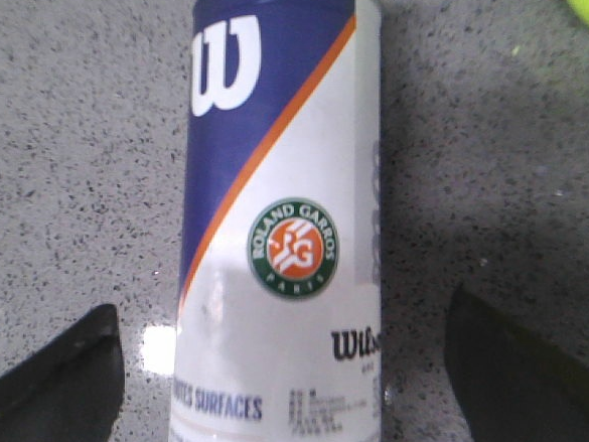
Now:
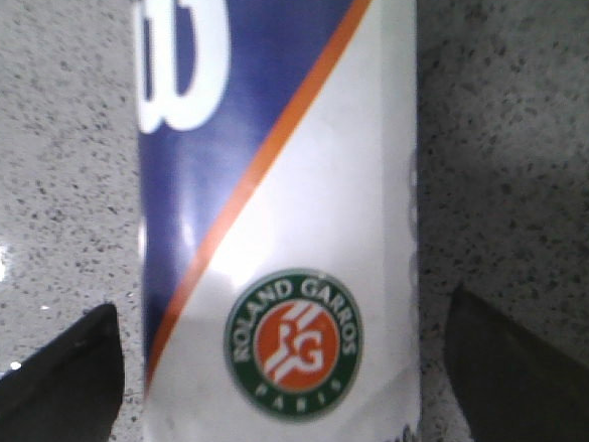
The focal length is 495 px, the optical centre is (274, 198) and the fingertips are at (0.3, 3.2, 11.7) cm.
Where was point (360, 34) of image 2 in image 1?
[343, 57]
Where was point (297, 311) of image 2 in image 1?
[296, 226]
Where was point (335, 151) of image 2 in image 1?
[325, 127]
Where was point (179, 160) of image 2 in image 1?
[221, 129]
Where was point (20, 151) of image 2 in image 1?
[76, 158]
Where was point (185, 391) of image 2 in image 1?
[217, 281]
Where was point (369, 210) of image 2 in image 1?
[345, 168]
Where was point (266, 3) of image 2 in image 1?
[284, 33]
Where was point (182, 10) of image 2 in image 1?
[231, 36]
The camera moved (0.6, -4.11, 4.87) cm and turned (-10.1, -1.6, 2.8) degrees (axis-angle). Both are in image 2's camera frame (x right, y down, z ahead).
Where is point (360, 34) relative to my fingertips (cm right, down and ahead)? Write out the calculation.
Same point in image 1: (343, 57)
Lens distortion: small
Without the rotation = (343, 57) rotated by (10.1, 1.6, -2.8) degrees = (353, -48)
Shift in y = -48 - 34 = -82 px
Pixels from centre = -48 - 198 = -246 px
Depth = (focal length * move down - pixels from centre * move ahead) / shift = (495 * (-4.11) - (-246) * 4.87) / (-82) = (-2034.45 - (-1198.02)) / (-82) = -836.43 / (-82) = 10.2 cm
Right of the camera = (x - centre x) * depth / focal length = (360 - 274) * 10.2 / 495 = 1.8 cm
Down from the camera = (y - centre y) * depth / focal length = (34 - 198) * 10.2 / 495 = -3.4 cm
Offset = (right, down, depth) - fingertips = (1.8, -3.4, 10.2) - (0.3, 3.2, 11.7) = (1.5, -6.6, -1.5) cm
Would the fingertips close on that exact spot? no
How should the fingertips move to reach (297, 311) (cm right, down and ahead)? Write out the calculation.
Same point in image 1: (296, 226)
Lens distortion: small
Without the rotation = (296, 226) rotated by (10.1, 1.6, -2.8) degrees = (309, 137)
Shift in y = 137 - 311 = -174 px
Pixels from centre = 137 - 198 = -61 px
Depth = (focal length * move down - pixels from centre * move ahead) / shift = (495 * (-4.11) - (-61) * 4.87) / (-174) = (-2034.45 - (-297.07)) / (-174) = -1737.38 / (-174) = 10.0 cm
Right of the camera = (x - centre x) * depth / focal length = (297 - 274) * 10.0 / 495 = 0.5 cm
Down from the camera = (y - centre y) * depth / focal length = (311 - 198) * 10.0 / 495 = 2.3 cm
Offset = (right, down, depth) - fingertips = (0.5, 2.3, 10.0) - (0.3, 3.2, 11.7) = (0.2, -0.9, -1.7) cm
Would the fingertips close on that exact spot? maybe
